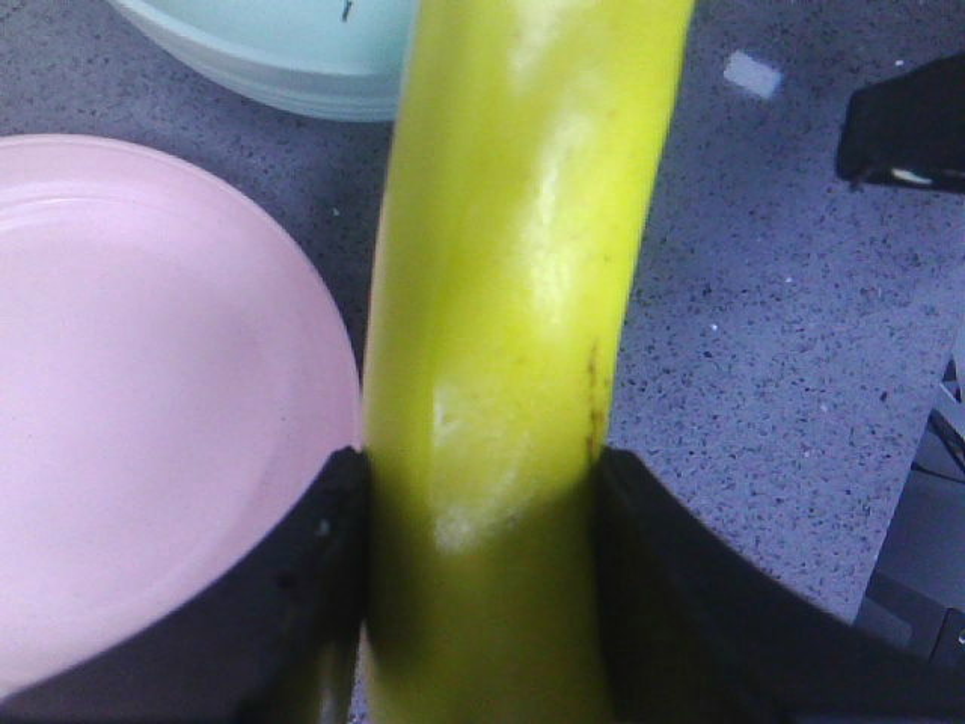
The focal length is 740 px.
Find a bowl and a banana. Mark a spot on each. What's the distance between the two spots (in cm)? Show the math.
Bowl: at (279, 68), depth ≈ 19.1 cm
Banana: at (534, 116), depth ≈ 10.5 cm
Offset across the image ≈ 7.0 cm
Depth offset = 19.1 - 10.5 = 8.6 cm
Straight-line distance = sqrt(offset across the image^2 + depth offset^2) = sqrt(7.0^2 + 8.6^2) = 11.1 cm
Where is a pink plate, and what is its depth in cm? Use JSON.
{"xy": [178, 377], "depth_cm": 25.7}
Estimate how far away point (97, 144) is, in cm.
24.3
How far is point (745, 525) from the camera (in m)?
0.283
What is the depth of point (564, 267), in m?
0.109
